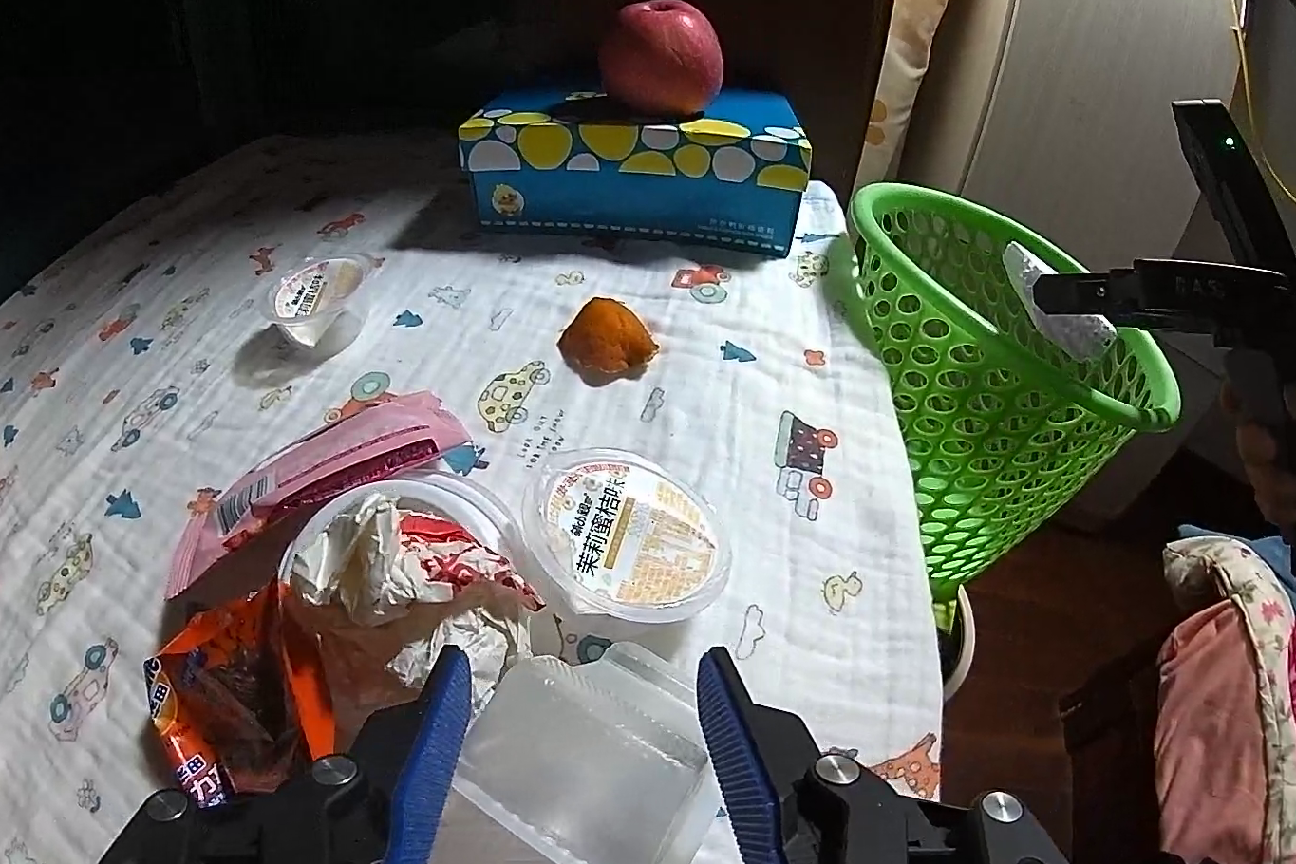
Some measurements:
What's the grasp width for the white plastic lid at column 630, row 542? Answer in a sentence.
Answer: From the image, the width of the white plastic lid at column 630, row 542 is estimated at 2.7 inches.
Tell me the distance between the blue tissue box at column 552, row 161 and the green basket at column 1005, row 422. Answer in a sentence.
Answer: The segment joining the blue tissue box at column 552, row 161 and the green basket at column 1005, row 422 has a length of 12.4 inches.
